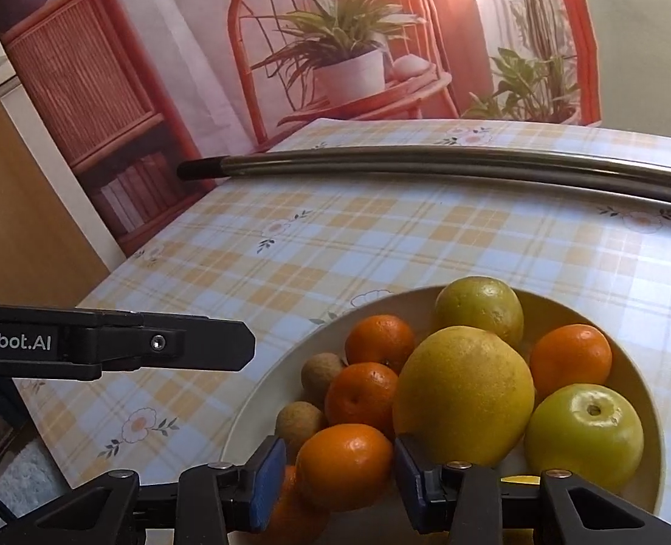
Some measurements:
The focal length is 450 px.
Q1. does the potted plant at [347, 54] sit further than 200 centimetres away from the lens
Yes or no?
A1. No.

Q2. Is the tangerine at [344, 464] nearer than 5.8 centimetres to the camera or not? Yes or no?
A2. No.

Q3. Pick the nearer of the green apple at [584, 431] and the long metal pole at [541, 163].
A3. The green apple.

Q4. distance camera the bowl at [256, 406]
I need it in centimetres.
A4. 22.5 centimetres.

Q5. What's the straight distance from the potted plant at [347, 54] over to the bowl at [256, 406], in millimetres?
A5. 737 millimetres.

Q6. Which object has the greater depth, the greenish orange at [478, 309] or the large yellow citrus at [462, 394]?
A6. The greenish orange.

